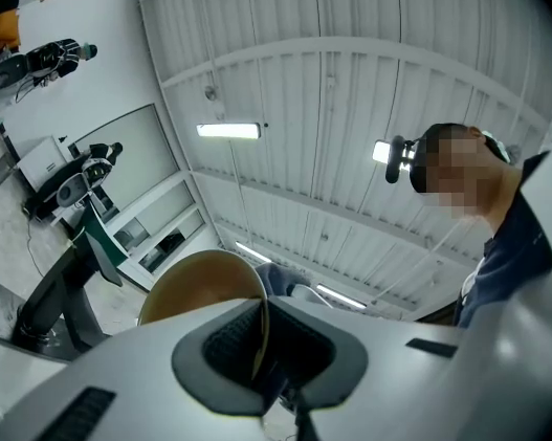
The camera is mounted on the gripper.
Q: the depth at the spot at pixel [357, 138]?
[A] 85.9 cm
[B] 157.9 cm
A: B
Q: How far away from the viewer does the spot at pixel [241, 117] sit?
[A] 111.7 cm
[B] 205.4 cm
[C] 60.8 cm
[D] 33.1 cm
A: B
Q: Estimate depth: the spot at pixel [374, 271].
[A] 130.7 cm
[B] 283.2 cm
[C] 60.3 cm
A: B
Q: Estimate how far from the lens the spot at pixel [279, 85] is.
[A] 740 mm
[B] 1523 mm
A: B
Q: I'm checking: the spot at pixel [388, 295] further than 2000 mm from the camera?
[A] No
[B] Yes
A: B
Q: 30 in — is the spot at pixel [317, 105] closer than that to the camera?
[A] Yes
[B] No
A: B
